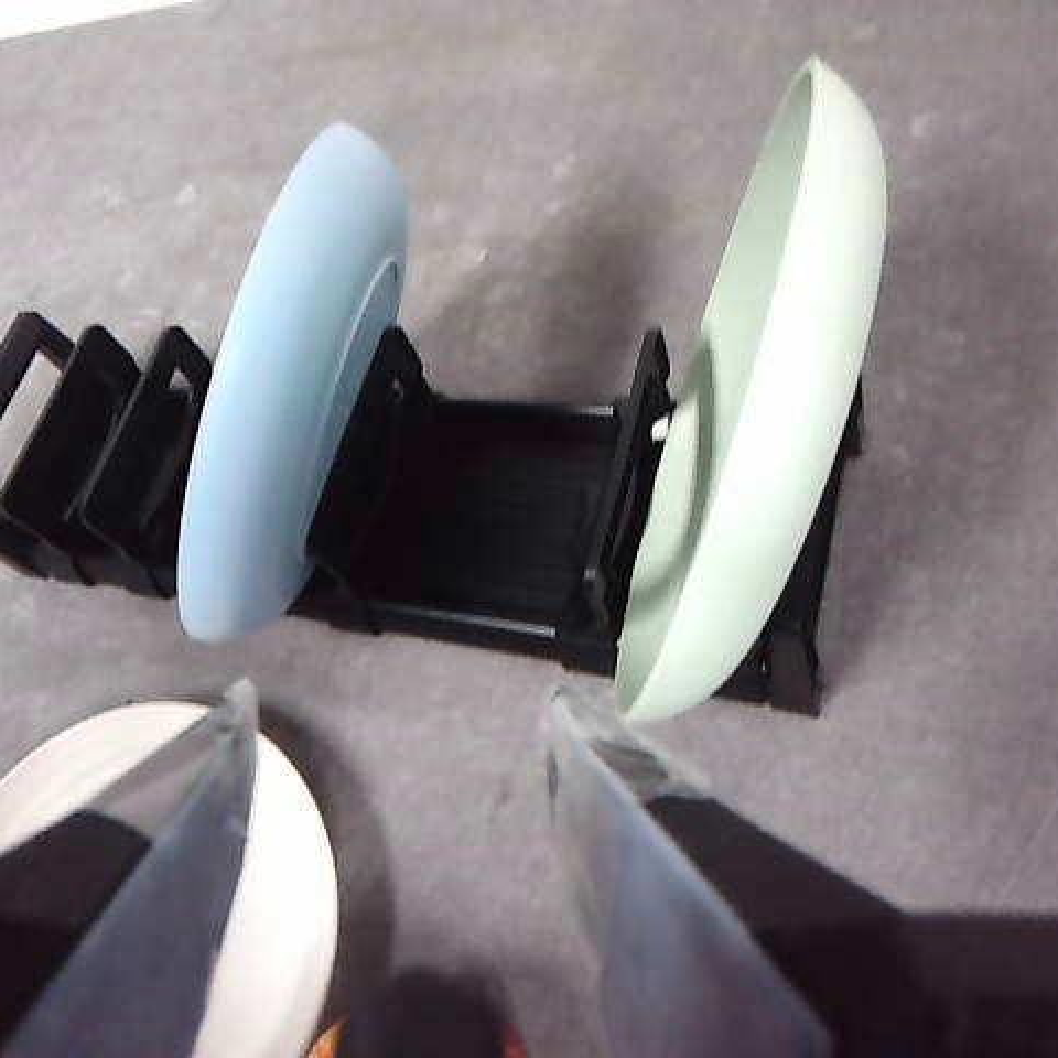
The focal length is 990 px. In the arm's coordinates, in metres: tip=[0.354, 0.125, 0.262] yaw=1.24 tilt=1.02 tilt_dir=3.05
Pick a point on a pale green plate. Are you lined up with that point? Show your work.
Pale green plate: at (772, 375)
Where the gripper would land if it went straight down: (665, 1011)
Offset right in the image ~ 0.062 m
Offset up in the image ~ 0.091 m
Image right, in the arm's axes = (cos(yaw), sin(yaw)) = (cos(1.24), sin(1.24)) = (0.325, 0.946)
Image up, in the arm's axes = (-sin(yaw), cos(yaw)) = (-0.946, 0.325)
Move = offset right * image right + offset up * image up = 0.062 * (0.325, 0.946) + 0.091 * (-0.946, 0.325) = (-0.066, 0.088) m
New position = tip + move = (0.354, 0.125) + (-0.066, 0.088) = (0.288, 0.213) m
Length of the move = sqrt((-0.066)**2 + 0.088**2) = 0.110 m
Lined up (within 0.02 m)? 0.110 >= 0.02, so no
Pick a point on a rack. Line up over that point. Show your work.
Rack: at (474, 519)
Where the gripper would land if it went straight down: (665, 1011)
Offset right in the image ~ -0.053 m
Offset up in the image ~ 0.195 m
Image right, in the arm's axes = (cos(yaw), sin(yaw)) = (cos(1.24), sin(1.24)) = (0.325, 0.946)
Image up, in the arm's axes = (-sin(yaw), cos(yaw)) = (-0.946, 0.325)
Move = offset right * image right + offset up * image up = -0.053 * (0.325, 0.946) + 0.195 * (-0.946, 0.325) = (-0.202, 0.013) m
New position = tip + move = (0.354, 0.125) + (-0.202, 0.013) = (0.152, 0.138) m
Length of the move = sqrt((-0.202)**2 + 0.013**2) = 0.202 m
Lined up before the move (within 0.02 m)? 0.202 >= 0.02, so no
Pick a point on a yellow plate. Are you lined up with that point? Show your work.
Yellow plate: at (287, 884)
Where the gripper would land if it went straight down: (665, 1011)
Offset right in the image ~ -0.134 m
Offset up in the image ~ 0.047 m
Image right, in the arm's axes = (cos(yaw), sin(yaw)) = (cos(1.24), sin(1.24)) = (0.325, 0.946)
Image up, in the arm's axes = (-sin(yaw), cos(yaw)) = (-0.946, 0.325)
Move = offset right * image right + offset up * image up = -0.134 * (0.325, 0.946) + 0.047 * (-0.946, 0.325) = (-0.088, -0.111) m
New position = tip + move = (0.354, 0.125) + (-0.088, -0.111) = (0.266, 0.014) m
Length of the move = sqrt((-0.088)**2 + (-0.111)**2) = 0.142 m
Lined up (within 0.02 m)? 0.142 >= 0.02, so no
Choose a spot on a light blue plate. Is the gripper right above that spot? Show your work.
Light blue plate: at (287, 375)
Where the gripper would land if it went straight down: (665, 1011)
Offset right in the image ~ -0.064 m
Offset up in the image ~ 0.146 m
Image right, in the arm's axes = (cos(yaw), sin(yaw)) = (cos(1.24), sin(1.24)) = (0.325, 0.946)
Image up, in the arm's axes = (-sin(yaw), cos(yaw)) = (-0.946, 0.325)
Move = offset right * image right + offset up * image up = -0.064 * (0.325, 0.946) + 0.146 * (-0.946, 0.325) = (-0.159, -0.013) m
New position = tip + move = (0.354, 0.125) + (-0.159, -0.013) = (0.195, 0.112) m
Length of the move = sqrt((-0.159)**2 + (-0.013)**2) = 0.160 m
Lined up (within 0.02 m)? 0.160 >= 0.02, so no
